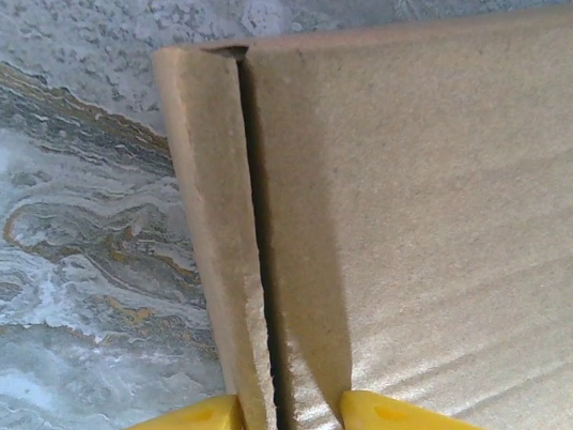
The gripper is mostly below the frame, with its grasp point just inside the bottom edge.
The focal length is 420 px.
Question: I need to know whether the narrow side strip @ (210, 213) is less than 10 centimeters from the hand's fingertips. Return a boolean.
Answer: true

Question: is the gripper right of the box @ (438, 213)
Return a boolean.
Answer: false

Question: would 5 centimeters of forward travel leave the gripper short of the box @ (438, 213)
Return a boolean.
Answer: false

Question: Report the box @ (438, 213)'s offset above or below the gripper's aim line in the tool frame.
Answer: 3.9 centimeters up

